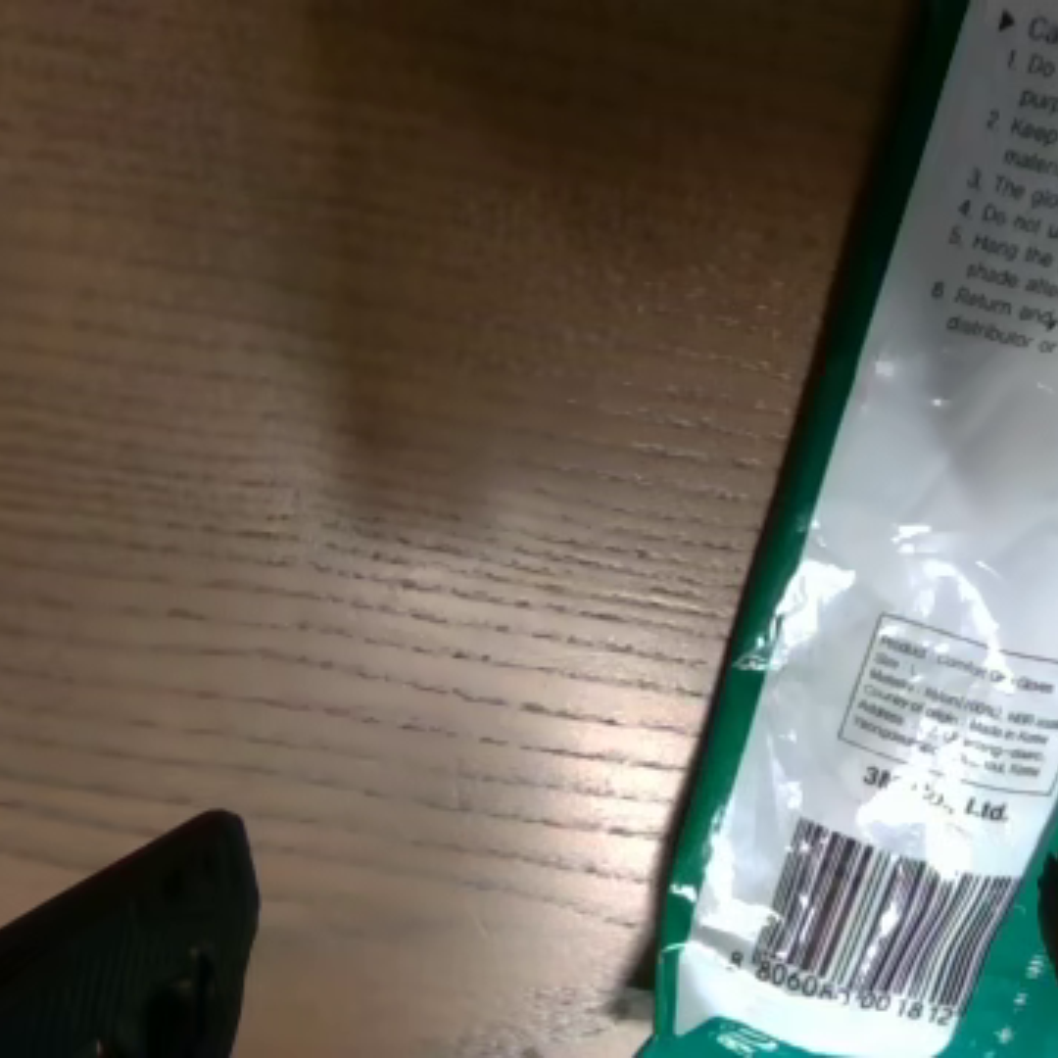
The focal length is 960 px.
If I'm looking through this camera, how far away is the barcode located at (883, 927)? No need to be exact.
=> 15 cm
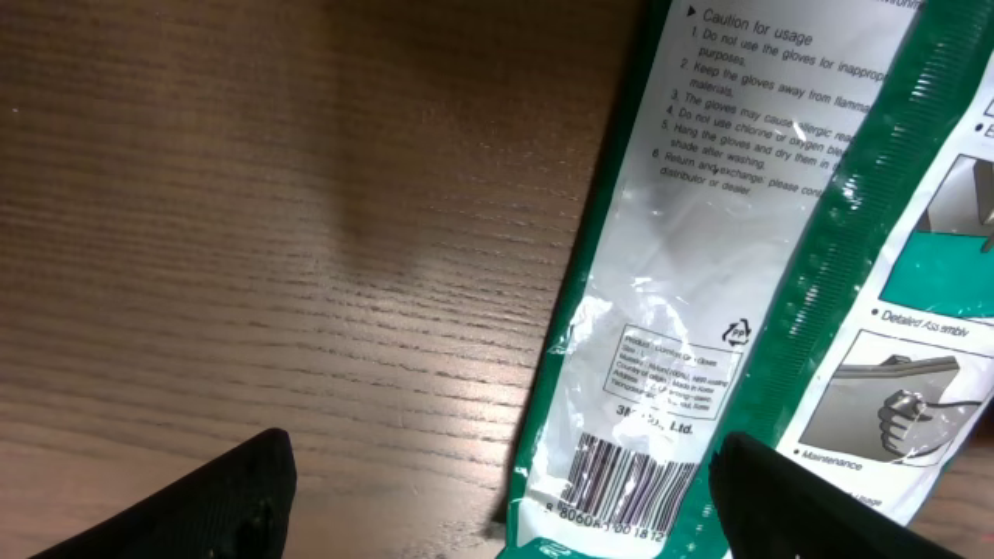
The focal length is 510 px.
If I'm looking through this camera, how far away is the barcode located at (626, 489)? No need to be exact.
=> 15 cm
